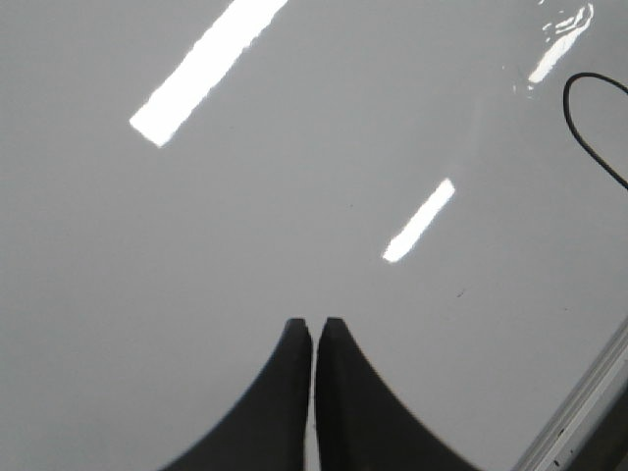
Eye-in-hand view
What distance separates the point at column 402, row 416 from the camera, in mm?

75

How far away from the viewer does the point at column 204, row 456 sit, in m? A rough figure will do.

0.06

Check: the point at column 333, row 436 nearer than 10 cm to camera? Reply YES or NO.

YES

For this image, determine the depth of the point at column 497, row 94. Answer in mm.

281

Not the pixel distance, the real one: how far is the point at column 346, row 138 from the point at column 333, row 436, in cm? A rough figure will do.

21

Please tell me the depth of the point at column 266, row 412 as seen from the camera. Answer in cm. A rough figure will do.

7

